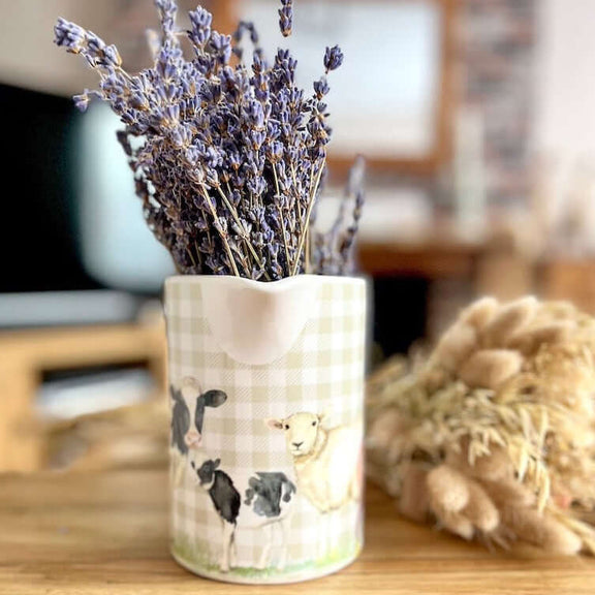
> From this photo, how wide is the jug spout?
about 45 millimetres
